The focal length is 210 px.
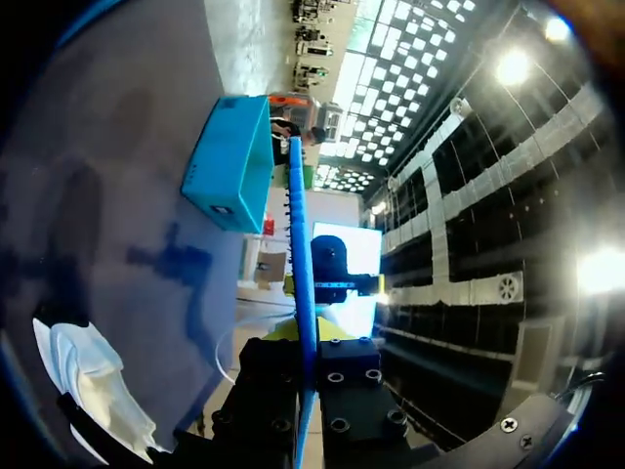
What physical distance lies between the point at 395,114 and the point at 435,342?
7.51 m

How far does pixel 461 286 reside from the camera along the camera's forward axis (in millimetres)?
4136

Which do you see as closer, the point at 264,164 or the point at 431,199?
the point at 264,164

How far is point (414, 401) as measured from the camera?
12.925 ft

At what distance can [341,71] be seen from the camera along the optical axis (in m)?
5.02

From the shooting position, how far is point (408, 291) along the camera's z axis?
5956mm

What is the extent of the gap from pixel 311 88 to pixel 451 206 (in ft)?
19.88

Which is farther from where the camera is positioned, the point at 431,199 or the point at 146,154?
the point at 431,199

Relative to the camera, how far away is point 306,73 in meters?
5.51

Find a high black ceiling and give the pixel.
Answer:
(507,196)

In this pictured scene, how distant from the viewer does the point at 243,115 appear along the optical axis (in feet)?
1.38

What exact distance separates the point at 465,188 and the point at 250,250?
5.75 metres

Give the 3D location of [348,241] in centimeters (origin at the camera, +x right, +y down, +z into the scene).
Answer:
(33.5, 2.2, 183.1)

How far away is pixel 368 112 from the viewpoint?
614.7 centimetres

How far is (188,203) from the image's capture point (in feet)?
1.38

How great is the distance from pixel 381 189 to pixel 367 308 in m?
7.44

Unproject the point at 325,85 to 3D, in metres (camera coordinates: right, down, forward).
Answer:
(0.523, -5.386, 5.763)

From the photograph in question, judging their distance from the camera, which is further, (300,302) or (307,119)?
(307,119)
